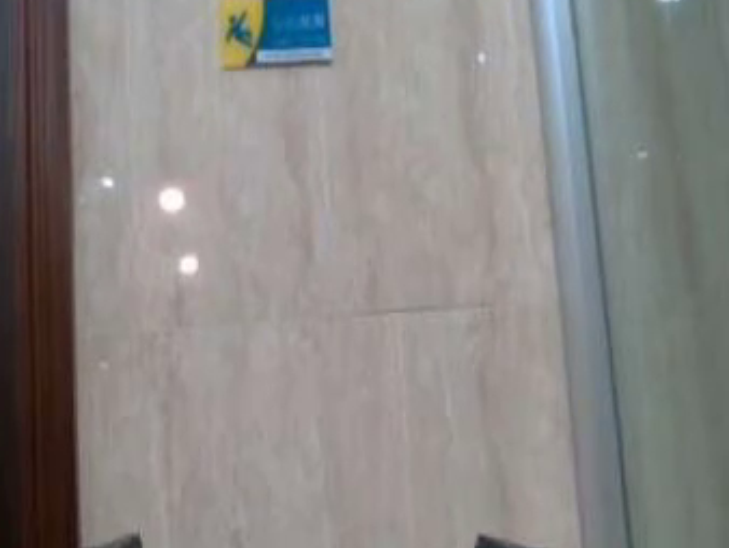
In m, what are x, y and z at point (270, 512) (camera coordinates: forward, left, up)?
(0.660, 0.091, -0.172)

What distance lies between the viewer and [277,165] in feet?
2.369

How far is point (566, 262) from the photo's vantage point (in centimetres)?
74.1

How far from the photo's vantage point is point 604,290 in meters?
0.716

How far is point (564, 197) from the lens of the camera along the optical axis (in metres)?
0.749

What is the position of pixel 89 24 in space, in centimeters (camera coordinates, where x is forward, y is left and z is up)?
(71.4, 29.0, 19.8)

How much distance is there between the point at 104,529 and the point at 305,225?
29.9 cm

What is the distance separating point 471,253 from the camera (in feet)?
2.435

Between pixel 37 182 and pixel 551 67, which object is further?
pixel 551 67

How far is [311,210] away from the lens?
2.363 ft

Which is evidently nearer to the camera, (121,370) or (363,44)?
(121,370)

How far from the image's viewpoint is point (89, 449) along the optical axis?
0.639 m

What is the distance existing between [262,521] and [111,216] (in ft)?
0.897

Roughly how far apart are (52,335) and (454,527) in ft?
1.354

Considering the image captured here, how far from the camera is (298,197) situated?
72.0 centimetres

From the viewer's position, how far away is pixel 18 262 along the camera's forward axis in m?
0.647

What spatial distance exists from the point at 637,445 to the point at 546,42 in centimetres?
32.7

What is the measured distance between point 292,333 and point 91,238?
0.214m

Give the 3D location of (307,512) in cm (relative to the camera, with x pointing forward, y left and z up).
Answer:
(66.6, 5.6, -17.2)

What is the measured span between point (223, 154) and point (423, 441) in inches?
11.73
